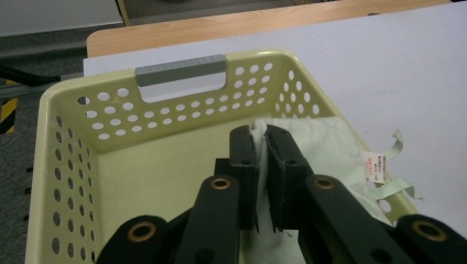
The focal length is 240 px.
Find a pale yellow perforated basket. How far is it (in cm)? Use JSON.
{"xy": [129, 151], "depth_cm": 24.2}
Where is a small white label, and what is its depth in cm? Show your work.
Position in the image: (373, 158)
Edge pixels: (374, 153), (374, 182)
Apparent size = 182 - 153 = 29 px
True size ≈ 1.7 cm
Depth = focal length · true size / apparent size = 240 · 1.7 / 29 = 14.1 cm
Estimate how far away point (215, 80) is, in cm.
31.3
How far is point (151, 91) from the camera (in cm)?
28.9
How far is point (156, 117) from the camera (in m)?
0.232
